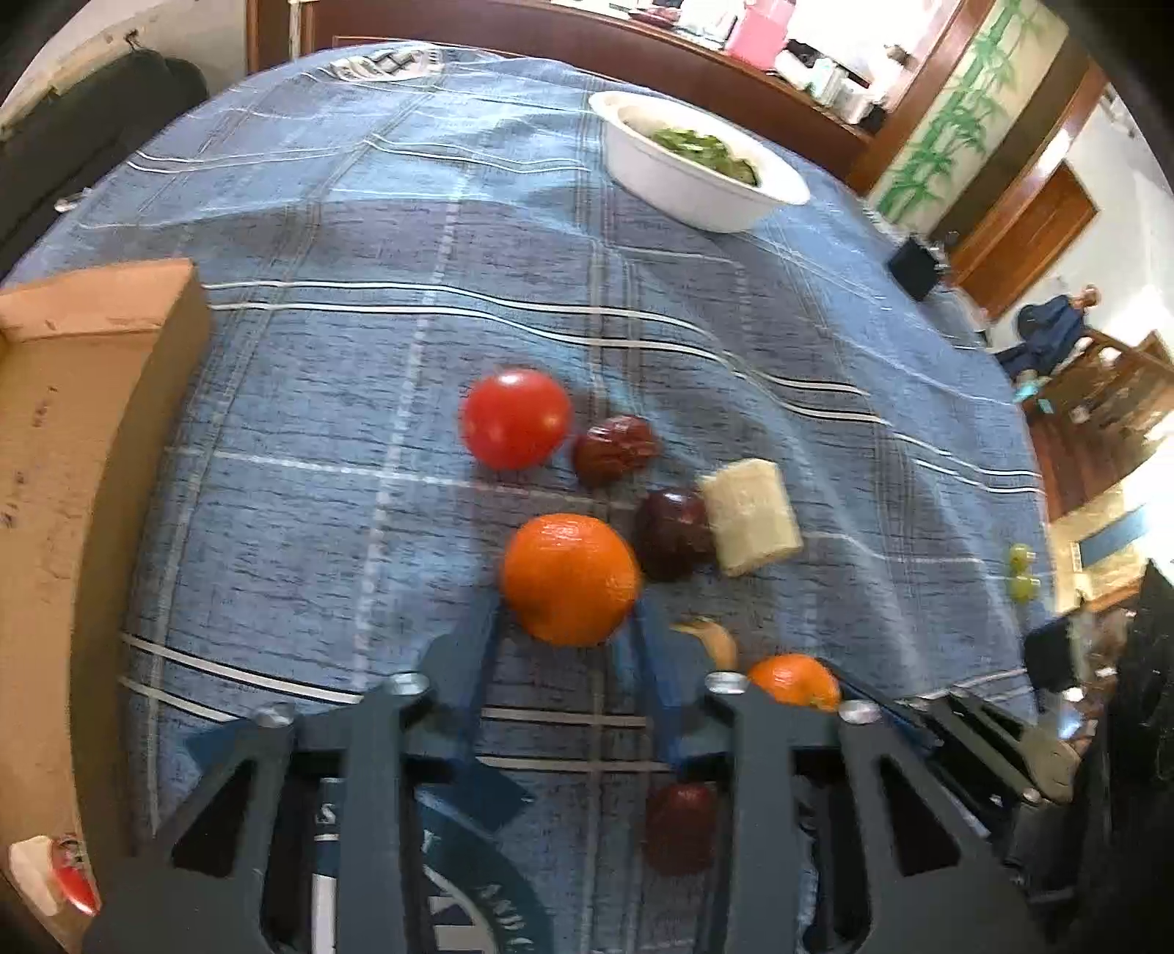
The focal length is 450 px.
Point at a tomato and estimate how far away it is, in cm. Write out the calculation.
Position in the image: (515, 415)
Edges: (460, 419), (571, 419)
Apparent size = 571 - 460 = 111 px
True size ≈ 3.4 cm
Depth = focal length × true size / apparent size = 450 × 3.4 / 111 = 13.8 cm
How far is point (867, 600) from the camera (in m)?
0.15
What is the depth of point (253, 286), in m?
0.15
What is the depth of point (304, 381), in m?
0.14
